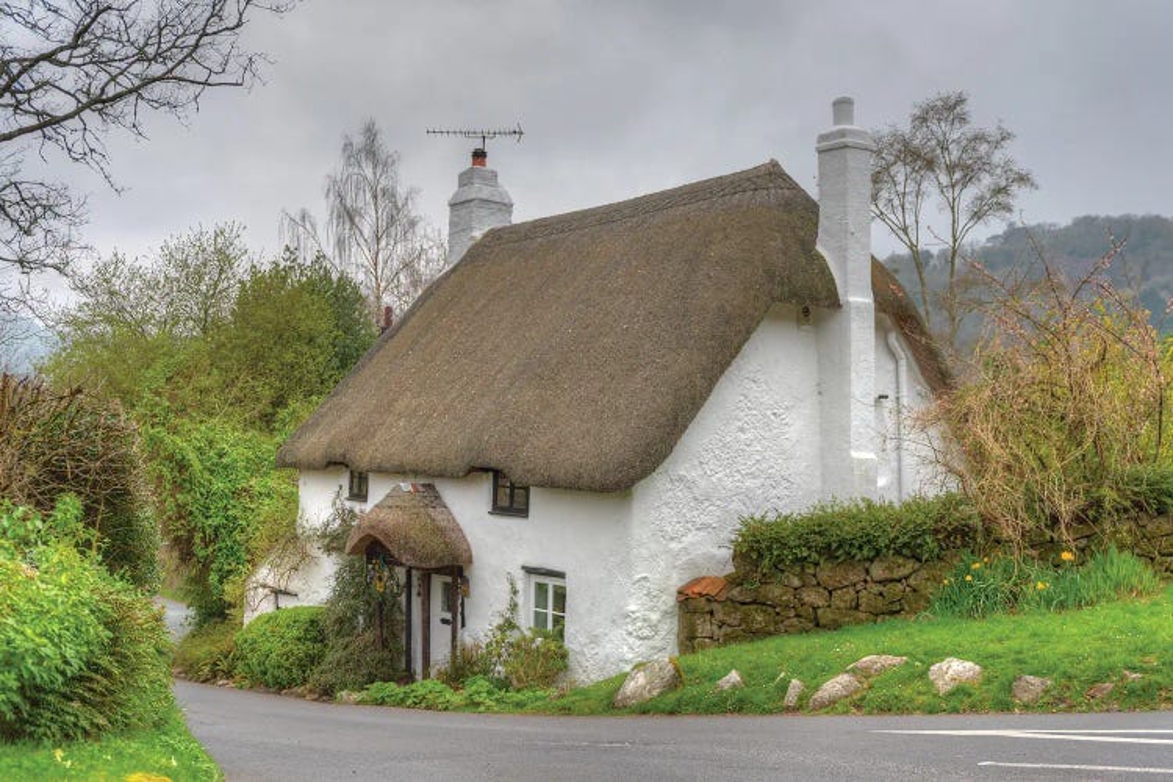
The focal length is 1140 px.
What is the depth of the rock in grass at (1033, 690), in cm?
1049.2
